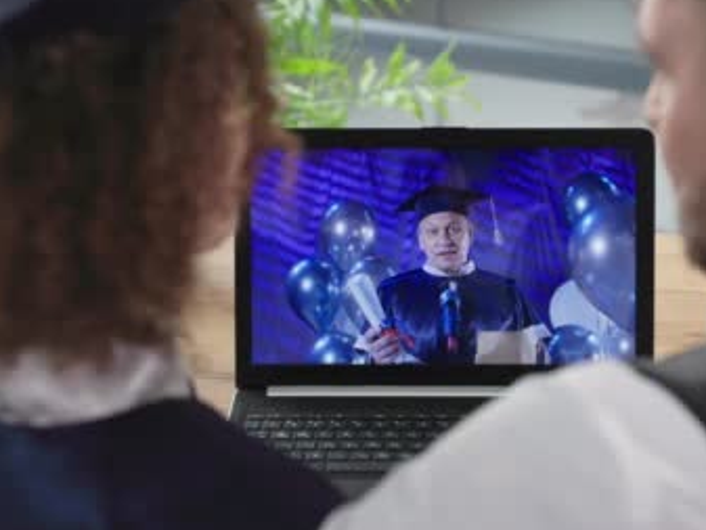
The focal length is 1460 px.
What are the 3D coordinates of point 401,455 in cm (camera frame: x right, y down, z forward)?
(5, 19, 145)

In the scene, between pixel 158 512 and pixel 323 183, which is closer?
pixel 158 512

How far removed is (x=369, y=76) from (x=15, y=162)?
1.25m

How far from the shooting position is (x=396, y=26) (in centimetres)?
516

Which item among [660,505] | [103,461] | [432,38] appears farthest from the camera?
[432,38]

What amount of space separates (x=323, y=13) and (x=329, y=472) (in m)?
0.78

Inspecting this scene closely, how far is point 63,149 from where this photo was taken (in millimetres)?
805

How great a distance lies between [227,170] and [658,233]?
3.99 feet

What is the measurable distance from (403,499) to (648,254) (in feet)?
2.58

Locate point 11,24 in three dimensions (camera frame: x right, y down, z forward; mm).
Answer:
(-174, -123, 755)

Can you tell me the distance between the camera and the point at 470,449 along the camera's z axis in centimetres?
80

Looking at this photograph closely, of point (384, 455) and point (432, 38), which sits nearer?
point (384, 455)

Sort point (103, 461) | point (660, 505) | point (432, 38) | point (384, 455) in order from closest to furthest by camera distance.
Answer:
point (660, 505)
point (103, 461)
point (384, 455)
point (432, 38)

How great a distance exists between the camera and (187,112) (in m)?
0.85

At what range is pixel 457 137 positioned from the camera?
60.6 inches

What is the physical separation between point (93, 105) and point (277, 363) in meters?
0.79

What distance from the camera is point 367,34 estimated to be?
16.7 feet

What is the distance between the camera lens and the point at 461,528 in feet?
2.59

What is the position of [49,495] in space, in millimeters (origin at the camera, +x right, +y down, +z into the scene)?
(-178, 135, 870)

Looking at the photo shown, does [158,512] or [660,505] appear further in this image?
[158,512]

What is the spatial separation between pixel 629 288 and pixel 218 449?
0.72 meters

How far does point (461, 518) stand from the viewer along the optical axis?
789 mm

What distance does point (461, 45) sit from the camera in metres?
5.05
